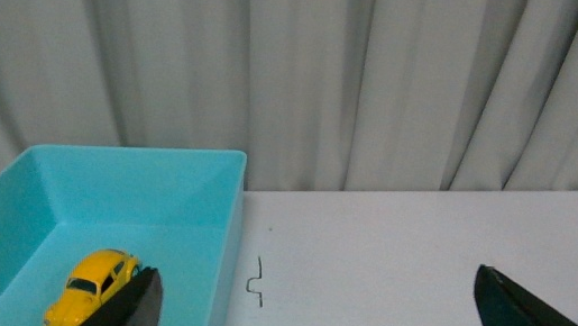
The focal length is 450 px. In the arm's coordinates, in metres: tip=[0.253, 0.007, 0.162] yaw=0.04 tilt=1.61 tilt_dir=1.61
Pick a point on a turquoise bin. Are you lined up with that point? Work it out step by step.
Turquoise bin: pixel (203, 238)
Where the gripper would land, going straight down: below the picture
Gap right in the picture ≈ -0.076 m
Gap up in the picture ≈ 0.340 m
Picture right, in the arm's axes = (cos(yaw), sin(yaw)) = (cos(0.04), sin(0.04)) = (0.999, 0.040)
Picture up, in the arm's axes = (-sin(yaw), cos(yaw)) = (-0.040, 0.999)
Move = gap right · picture right + gap up · picture up = -0.076 · (0.999, 0.040) + 0.340 · (-0.040, 0.999) = (-0.090, 0.337) m
Target = tip + move = (0.253, 0.007) + (-0.090, 0.337) = (0.163, 0.344) m
Distance to move = √((-0.090)² + 0.337²) = 0.349 m
Lined up (within 0.02 m)? 0.349 ≥ 0.02, so no
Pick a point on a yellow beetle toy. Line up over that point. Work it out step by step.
Yellow beetle toy: pixel (91, 289)
Where the gripper would land, going straight down: below the picture
Gap right in the picture ≈ -0.161 m
Gap up in the picture ≈ 0.226 m
Picture right, in the arm's axes = (cos(yaw), sin(yaw)) = (cos(0.04), sin(0.04)) = (0.999, 0.040)
Picture up, in the arm's axes = (-sin(yaw), cos(yaw)) = (-0.040, 0.999)
Move = gap right · picture right + gap up · picture up = -0.161 · (0.999, 0.040) + 0.226 · (-0.040, 0.999) = (-0.170, 0.219) m
Target = tip + move = (0.253, 0.007) + (-0.170, 0.219) = (0.083, 0.226) m
Distance to move = √((-0.170)² + 0.219²) = 0.277 m
Lined up already (within 0.02 m)? 0.277 ≥ 0.02, so no
